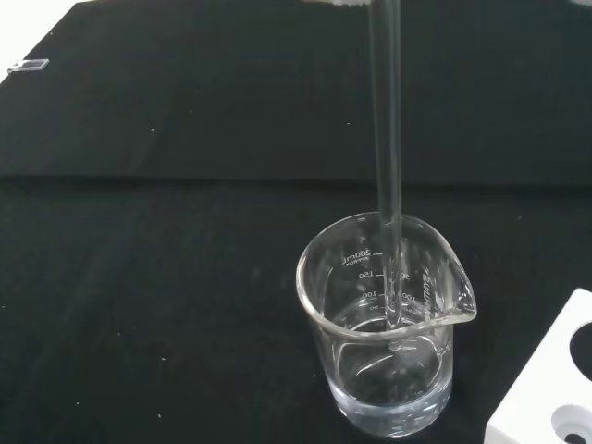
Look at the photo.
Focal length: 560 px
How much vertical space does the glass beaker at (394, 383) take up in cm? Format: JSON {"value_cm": 9.8}
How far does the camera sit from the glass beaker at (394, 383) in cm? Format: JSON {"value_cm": 25.2}
